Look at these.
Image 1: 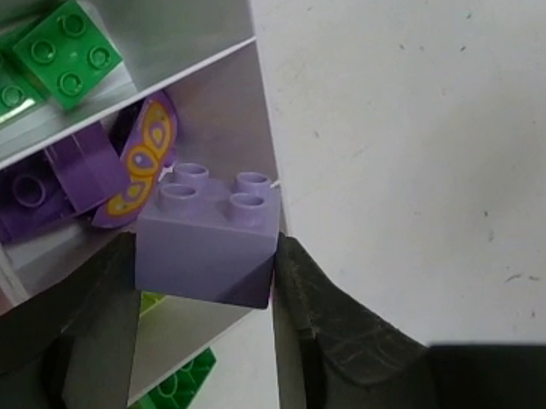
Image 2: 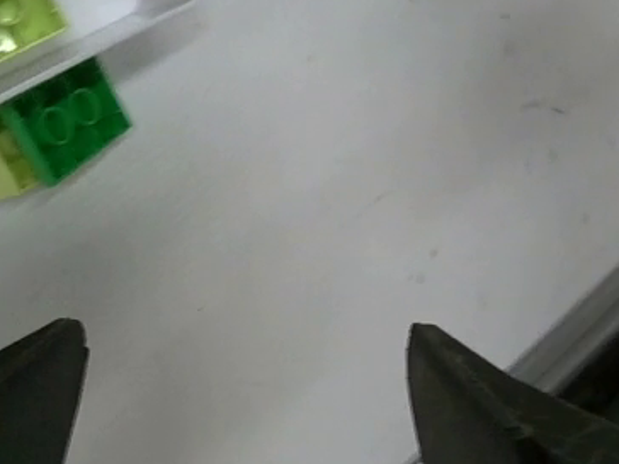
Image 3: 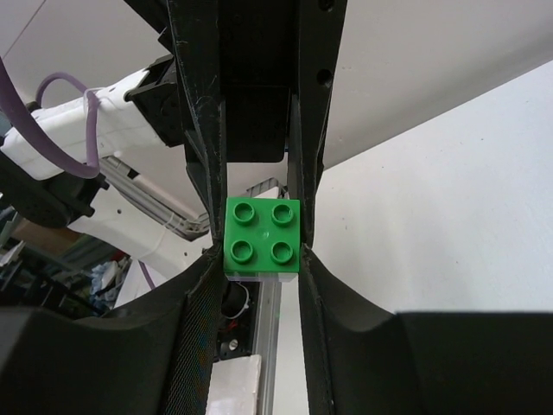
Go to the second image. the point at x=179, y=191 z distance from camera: 0.296 m
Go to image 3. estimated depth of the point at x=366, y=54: 0.604 m
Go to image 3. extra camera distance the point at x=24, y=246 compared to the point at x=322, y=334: 2.607 m
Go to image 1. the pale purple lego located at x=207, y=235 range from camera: 0.131 m
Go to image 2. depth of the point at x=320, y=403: 0.361 m
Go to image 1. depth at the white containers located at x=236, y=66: 0.191 m
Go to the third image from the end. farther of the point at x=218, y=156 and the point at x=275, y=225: The point at x=218, y=156
